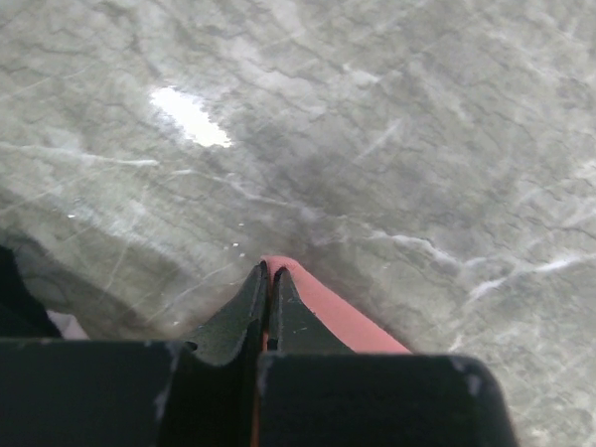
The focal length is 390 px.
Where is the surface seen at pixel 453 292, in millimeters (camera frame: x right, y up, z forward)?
(79, -35, 199)

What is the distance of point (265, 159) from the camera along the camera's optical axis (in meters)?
0.175

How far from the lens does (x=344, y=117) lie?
6.99 inches

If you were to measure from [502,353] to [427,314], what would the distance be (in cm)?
5.1

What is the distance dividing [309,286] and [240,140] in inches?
2.93

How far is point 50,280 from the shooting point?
0.557 feet

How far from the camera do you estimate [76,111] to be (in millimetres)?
161

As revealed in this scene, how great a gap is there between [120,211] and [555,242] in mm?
216

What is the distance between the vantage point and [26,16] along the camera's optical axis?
15.3cm

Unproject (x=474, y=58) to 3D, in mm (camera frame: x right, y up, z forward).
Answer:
(82, 77, 182)

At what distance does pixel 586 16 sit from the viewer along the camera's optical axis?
0.187 m

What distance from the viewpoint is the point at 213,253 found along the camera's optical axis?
0.179m

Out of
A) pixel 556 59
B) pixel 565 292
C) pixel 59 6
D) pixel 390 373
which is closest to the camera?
pixel 390 373

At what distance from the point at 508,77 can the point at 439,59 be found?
36mm

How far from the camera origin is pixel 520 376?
21.3 cm

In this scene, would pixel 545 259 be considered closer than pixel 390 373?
No

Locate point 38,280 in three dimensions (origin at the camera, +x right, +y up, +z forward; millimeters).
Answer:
(-116, -26, 169)

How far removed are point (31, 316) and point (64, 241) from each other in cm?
4.1

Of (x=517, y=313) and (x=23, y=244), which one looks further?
(x=517, y=313)

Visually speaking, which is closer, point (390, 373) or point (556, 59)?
point (390, 373)

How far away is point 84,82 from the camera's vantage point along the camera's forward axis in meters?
0.160

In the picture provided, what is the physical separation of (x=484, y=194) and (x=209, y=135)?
0.443ft

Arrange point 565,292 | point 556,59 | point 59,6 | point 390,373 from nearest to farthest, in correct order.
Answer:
point 390,373 < point 59,6 < point 556,59 < point 565,292
